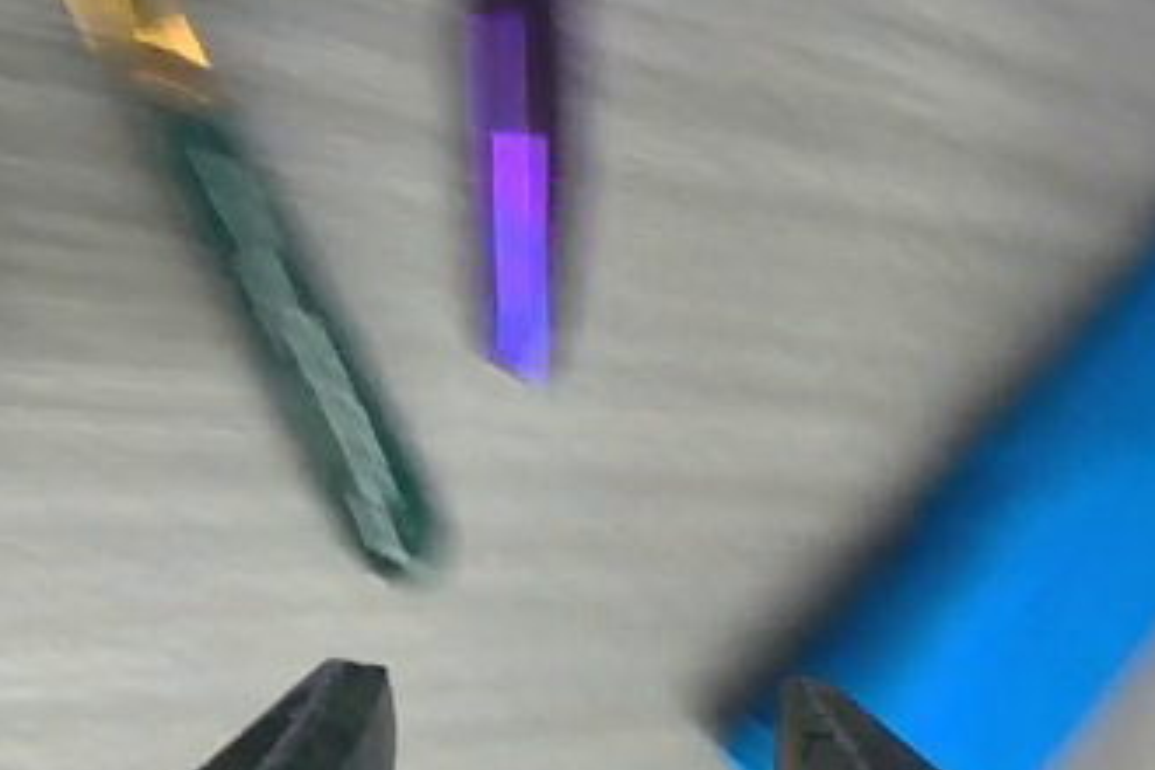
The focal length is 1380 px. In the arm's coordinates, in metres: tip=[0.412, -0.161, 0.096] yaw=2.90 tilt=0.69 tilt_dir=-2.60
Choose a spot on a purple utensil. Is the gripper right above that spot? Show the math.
Purple utensil: pixel (516, 141)
Spot straight below the gripper: (322, 463)
Error right in the image ≈ 0.033 m
Error up in the image ≈ 0.046 m
Image right, in the arm's axes = (cos(yaw), sin(yaw)) = (cos(2.90), sin(2.90)) = (-0.971, 0.239)
Image up, in the arm's axes = (-sin(yaw), cos(yaw)) = (-0.239, -0.971)
Move = error right × image right + error up × image up = 0.033 × (-0.971, 0.239) + 0.046 × (-0.239, -0.971) = (-0.043, -0.037) m
Goal = tip + move = (0.412, -0.161) + (-0.043, -0.037) = (0.369, -0.198) m
Distance to move = √((-0.043)² + (-0.037)²) = 0.057 m
Lined up (within 0.02 m)? 0.057 ≥ 0.02, so no
